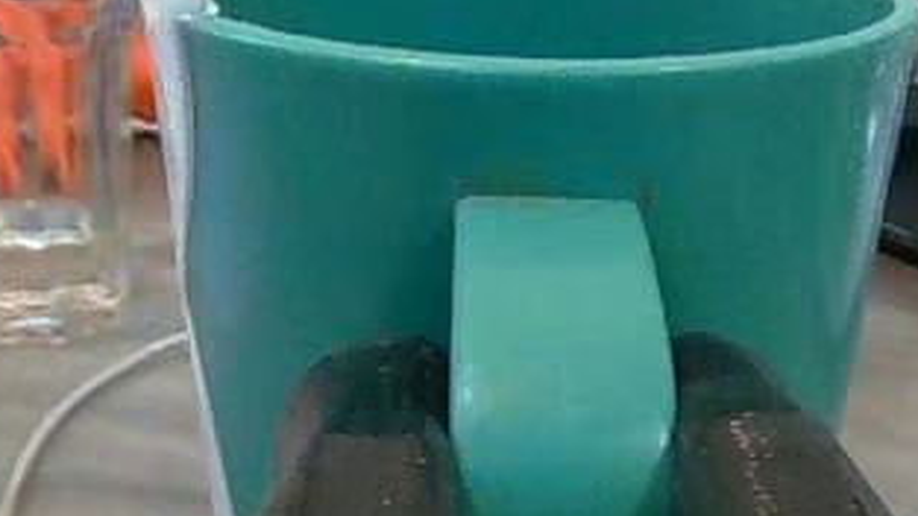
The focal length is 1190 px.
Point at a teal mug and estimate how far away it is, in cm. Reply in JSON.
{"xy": [541, 150], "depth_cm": 9.4}
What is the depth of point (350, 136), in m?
0.10
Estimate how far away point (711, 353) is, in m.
0.09
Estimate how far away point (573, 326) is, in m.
0.08
